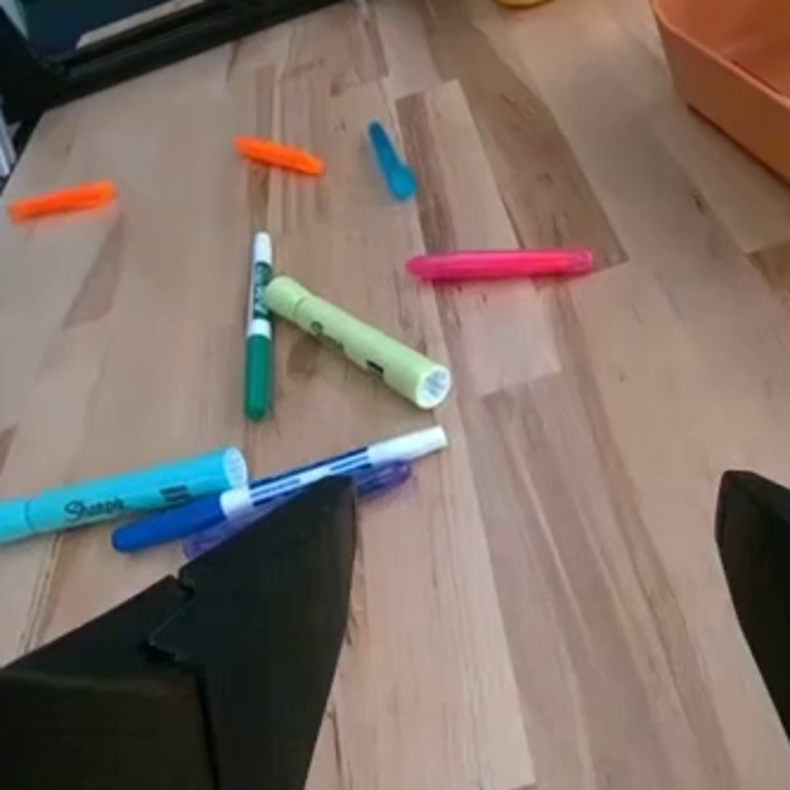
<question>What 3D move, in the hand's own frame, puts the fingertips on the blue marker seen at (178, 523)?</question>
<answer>left by 126 mm; down by 104 mm; forward by 162 mm</answer>
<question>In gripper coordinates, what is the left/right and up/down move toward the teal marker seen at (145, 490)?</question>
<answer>left by 143 mm; down by 97 mm</answer>
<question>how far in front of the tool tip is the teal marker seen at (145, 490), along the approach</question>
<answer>175 mm</answer>
